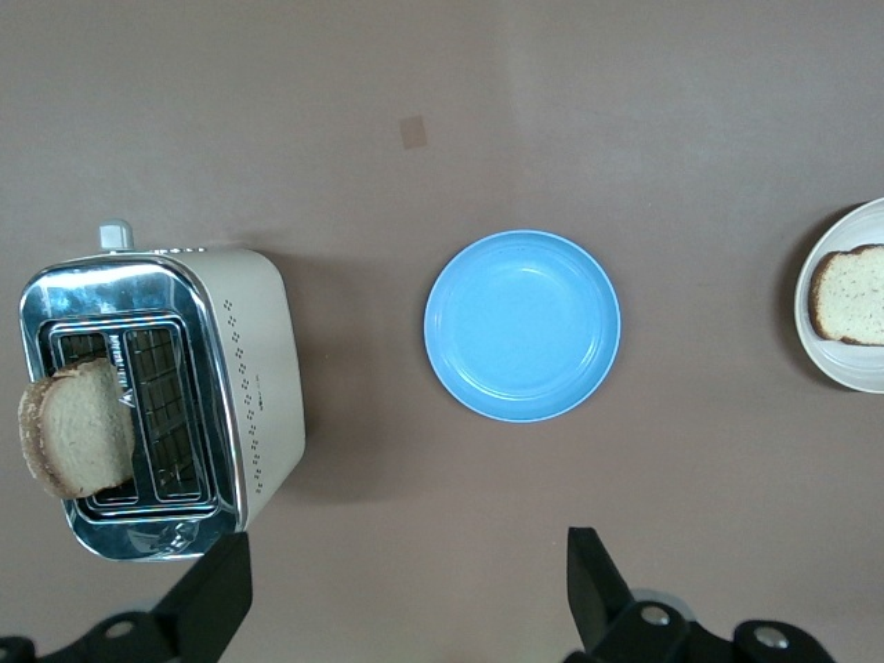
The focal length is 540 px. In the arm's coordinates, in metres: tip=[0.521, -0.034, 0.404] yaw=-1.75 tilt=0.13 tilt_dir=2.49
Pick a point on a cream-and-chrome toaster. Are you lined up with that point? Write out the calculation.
Cream-and-chrome toaster: pixel (191, 323)
Spot straight below the gripper: (459, 319)
Offset right in the image ≈ -0.192 m
Offset up in the image ≈ 0.027 m
Image right, in the arm's axes = (cos(yaw), sin(yaw)) = (cos(-1.75), sin(-1.75)) = (-0.178, -0.984)
Image up, in the arm's axes = (-sin(yaw), cos(yaw)) = (0.984, -0.178)
Move = offset right · image right + offset up · image up = -0.192 · (-0.178, -0.984) + 0.027 · (0.984, -0.178) = (0.061, 0.184) m
New position = tip + move = (0.521, -0.034) + (0.061, 0.184) = (0.582, 0.150) m
Length of the move = √(0.061² + 0.184²) = 0.194 m
Lined up (within 0.02 m)? 0.194 ≥ 0.02, so no
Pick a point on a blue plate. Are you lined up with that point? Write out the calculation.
Blue plate: pixel (522, 311)
Spot straight below the gripper: (459, 319)
Offset right in the image ≈ 0.066 m
Offset up in the image ≈ 0.007 m
Image right, in the arm's axes = (cos(yaw), sin(yaw)) = (cos(-1.75), sin(-1.75)) = (-0.178, -0.984)
Image up, in the arm's axes = (-sin(yaw), cos(yaw)) = (0.984, -0.178)
Move = offset right · image right + offset up · image up = 0.066 · (-0.178, -0.984) + 0.007 · (0.984, -0.178) = (-0.005, -0.066) m
New position = tip + move = (0.521, -0.034) + (-0.005, -0.066) = (0.516, -0.100) m
Length of the move = √((-0.005)² + (-0.066)²) = 0.066 m
Lined up (within 0.02 m)? 0.066 ≥ 0.02, so no
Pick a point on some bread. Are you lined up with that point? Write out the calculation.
Bread: pixel (75, 424)
Spot straight below the gripper: (459, 319)
Offset right in the image ≈ -0.276 m
Offset up in the image ≈ -0.044 m
Image right, in the arm's axes = (cos(yaw), sin(yaw)) = (cos(-1.75), sin(-1.75)) = (-0.178, -0.984)
Image up, in the arm's axes = (-sin(yaw), cos(yaw)) = (0.984, -0.178)
Move = offset right · image right + offset up · image up = -0.276 · (-0.178, -0.984) + (-0.044) · (0.984, -0.178) = (0.006, 0.279) m
New position = tip + move = (0.521, -0.034) + (0.006, 0.279) = (0.527, 0.245) m
Length of the move = √(0.006² + 0.279²) = 0.279 m
Lined up (within 0.02 m)? 0.279 ≥ 0.02, so no
